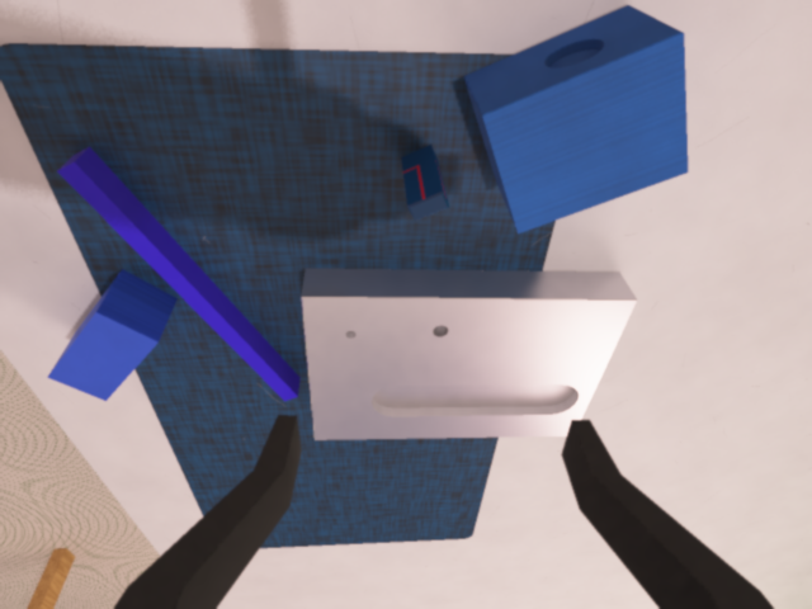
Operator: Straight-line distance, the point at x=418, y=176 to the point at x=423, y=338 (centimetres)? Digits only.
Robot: 10.5
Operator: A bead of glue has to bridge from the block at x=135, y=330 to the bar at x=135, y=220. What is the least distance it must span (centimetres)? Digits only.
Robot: 1.6
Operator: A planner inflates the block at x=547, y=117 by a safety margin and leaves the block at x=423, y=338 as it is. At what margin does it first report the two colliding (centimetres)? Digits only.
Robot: 5.7
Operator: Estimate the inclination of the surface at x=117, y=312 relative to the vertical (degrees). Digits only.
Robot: 0
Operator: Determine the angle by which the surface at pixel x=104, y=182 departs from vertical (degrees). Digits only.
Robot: 1
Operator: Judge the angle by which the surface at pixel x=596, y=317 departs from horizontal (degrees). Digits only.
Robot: 0
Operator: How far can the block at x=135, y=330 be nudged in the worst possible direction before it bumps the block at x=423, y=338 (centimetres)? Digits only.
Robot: 7.8
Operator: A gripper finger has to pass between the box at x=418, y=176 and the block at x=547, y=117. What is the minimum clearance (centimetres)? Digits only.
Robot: 2.4
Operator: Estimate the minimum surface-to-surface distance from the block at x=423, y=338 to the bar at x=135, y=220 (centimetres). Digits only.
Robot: 1.0
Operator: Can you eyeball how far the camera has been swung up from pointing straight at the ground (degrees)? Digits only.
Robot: 41
